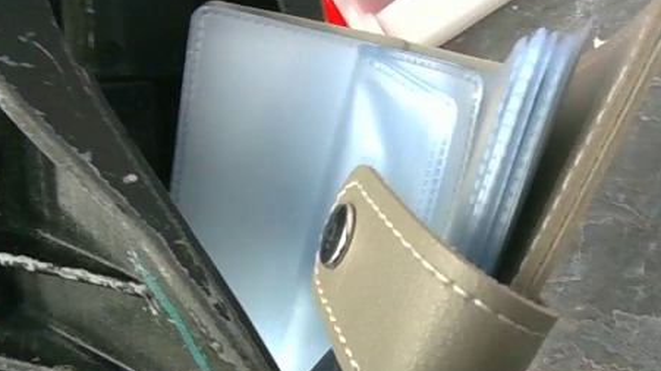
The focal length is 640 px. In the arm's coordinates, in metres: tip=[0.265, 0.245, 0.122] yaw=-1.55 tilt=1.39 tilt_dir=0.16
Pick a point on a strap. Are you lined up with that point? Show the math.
Strap: pixel (436, 332)
Going straight down, the gripper lands at: (406, 347)
Offset right in the picture ~ 0.044 m
Offset up in the picture ~ -0.022 m (measured parallel to the ground, though from here the point appears above the landing spot)
Picture right, in the arm's axes = (cos(yaw), sin(yaw)) = (cos(-1.55), sin(-1.55)) = (0.021, -1.000)
Picture up, in the arm's axes = (-sin(yaw), cos(yaw)) = (1.000, 0.021)
Move = offset right * picture right + offset up * picture up = 0.044 * (0.021, -1.000) + (-0.022) * (1.000, 0.021) = (-0.021, -0.044) m
New position = tip + move = (0.265, 0.245) + (-0.021, -0.044) = (0.244, 0.201) m
Distance to move = sqrt((-0.021)**2 + (-0.044)**2) = 0.049 m
Lined up (within 0.02 m)? 0.049 >= 0.02, so no
